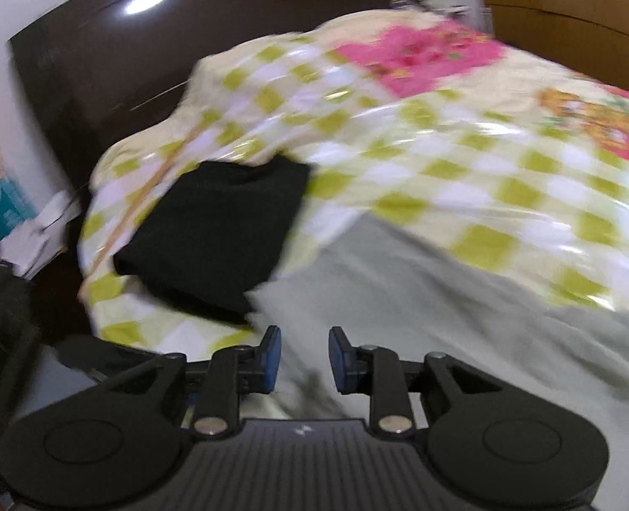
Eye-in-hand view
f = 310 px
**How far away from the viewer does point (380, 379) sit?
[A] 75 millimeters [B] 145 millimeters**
[A] 75 millimeters

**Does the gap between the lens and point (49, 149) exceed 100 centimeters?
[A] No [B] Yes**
[A] No

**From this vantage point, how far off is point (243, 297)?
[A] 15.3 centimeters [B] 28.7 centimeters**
[B] 28.7 centimeters

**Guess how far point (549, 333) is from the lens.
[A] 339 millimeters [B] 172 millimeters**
[B] 172 millimeters

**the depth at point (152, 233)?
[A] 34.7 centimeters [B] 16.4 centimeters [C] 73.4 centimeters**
[A] 34.7 centimeters

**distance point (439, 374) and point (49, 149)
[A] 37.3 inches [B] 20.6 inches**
[A] 37.3 inches

